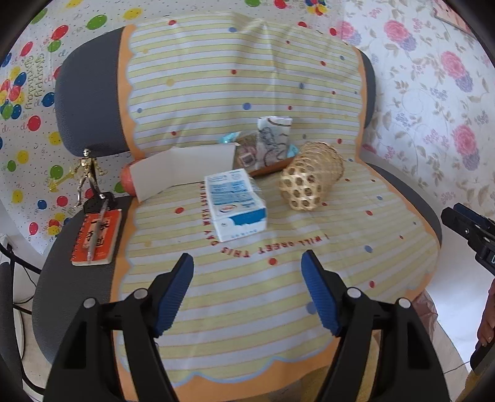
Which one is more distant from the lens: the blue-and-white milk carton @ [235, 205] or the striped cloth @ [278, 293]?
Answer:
the blue-and-white milk carton
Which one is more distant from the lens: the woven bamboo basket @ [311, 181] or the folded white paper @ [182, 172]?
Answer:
the folded white paper
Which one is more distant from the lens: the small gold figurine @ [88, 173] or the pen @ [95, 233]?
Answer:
the small gold figurine
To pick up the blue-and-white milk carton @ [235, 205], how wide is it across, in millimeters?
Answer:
67 mm
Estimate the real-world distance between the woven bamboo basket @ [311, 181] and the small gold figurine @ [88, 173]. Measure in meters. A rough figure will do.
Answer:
0.38 m
